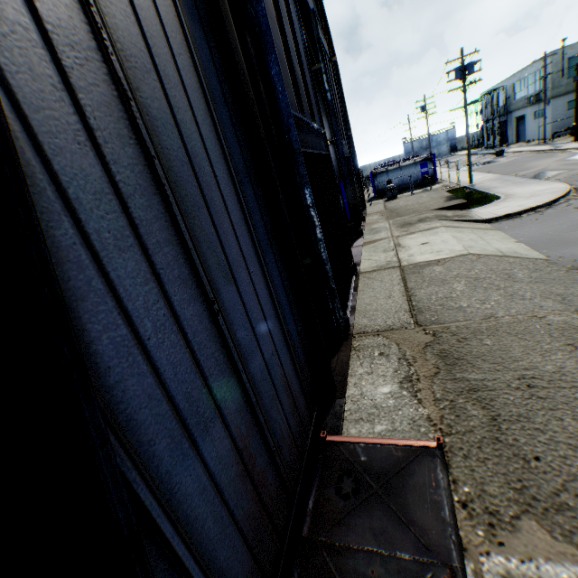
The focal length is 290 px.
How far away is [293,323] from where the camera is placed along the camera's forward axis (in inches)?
174

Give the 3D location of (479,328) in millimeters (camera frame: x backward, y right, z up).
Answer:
(-6027, 3965, -819)

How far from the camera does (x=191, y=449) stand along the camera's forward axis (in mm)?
2061

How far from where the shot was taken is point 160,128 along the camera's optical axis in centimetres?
232

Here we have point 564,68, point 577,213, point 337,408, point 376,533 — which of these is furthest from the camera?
point 564,68

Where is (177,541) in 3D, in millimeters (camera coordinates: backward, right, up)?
(-1826, -705, -1595)

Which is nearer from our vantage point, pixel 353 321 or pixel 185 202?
pixel 185 202

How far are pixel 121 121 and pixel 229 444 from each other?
2.61 m

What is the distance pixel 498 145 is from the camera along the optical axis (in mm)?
53719

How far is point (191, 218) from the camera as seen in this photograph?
2.51m

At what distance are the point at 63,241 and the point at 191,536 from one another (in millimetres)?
2016

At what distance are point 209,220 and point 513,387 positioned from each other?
5.06 m

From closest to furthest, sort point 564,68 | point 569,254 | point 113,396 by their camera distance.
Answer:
point 113,396 < point 569,254 < point 564,68

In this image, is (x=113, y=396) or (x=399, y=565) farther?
(x=399, y=565)

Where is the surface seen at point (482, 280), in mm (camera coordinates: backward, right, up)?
(-7836, 5253, 233)

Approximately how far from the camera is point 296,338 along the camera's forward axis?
446 cm

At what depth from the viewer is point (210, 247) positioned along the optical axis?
2.71m

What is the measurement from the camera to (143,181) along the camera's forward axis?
80.9 inches

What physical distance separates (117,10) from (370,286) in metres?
8.68

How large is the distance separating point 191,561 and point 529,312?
7143 mm

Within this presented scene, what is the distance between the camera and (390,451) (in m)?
2.84

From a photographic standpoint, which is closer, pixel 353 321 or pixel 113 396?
pixel 113 396

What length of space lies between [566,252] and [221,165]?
11602 mm
